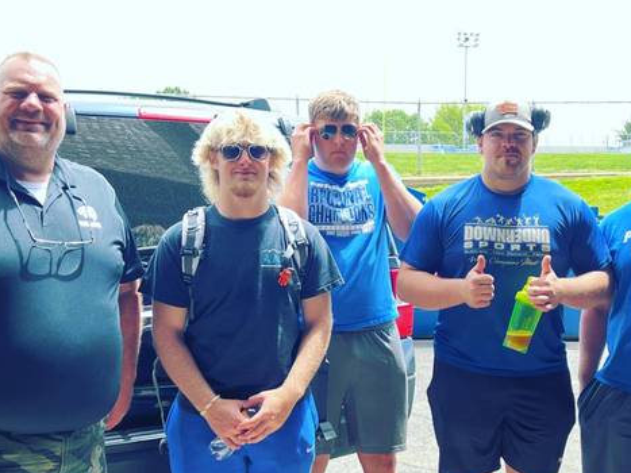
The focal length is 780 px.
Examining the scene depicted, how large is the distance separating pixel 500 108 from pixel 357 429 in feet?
4.70

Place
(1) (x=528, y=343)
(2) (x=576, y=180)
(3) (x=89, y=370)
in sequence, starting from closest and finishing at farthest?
(3) (x=89, y=370) → (1) (x=528, y=343) → (2) (x=576, y=180)

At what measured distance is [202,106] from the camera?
3.86 meters

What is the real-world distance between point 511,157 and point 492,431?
1.05 meters

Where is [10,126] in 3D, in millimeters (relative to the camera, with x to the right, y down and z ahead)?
(-912, -329, 2460)

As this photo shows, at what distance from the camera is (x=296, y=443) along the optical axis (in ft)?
8.88

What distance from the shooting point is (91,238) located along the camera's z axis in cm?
250

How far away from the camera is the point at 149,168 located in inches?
151

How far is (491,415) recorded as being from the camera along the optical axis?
2.91 meters

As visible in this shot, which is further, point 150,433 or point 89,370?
point 150,433

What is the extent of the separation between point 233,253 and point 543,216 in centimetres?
117

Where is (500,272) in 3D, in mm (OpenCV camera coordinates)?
(697, 135, 2898)

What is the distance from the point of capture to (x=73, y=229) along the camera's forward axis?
8.11 feet

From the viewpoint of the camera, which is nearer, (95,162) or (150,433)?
(150,433)

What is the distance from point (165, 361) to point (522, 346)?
4.16 ft

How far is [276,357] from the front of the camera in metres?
2.67

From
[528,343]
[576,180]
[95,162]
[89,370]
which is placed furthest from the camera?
[576,180]

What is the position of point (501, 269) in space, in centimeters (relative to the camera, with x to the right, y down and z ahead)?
(70, 12, 290)

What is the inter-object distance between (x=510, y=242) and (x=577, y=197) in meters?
0.35

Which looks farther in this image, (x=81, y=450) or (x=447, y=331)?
(x=447, y=331)

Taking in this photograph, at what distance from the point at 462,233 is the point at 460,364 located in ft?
1.66

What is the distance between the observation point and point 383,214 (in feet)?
11.2

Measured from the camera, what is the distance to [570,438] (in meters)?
5.24
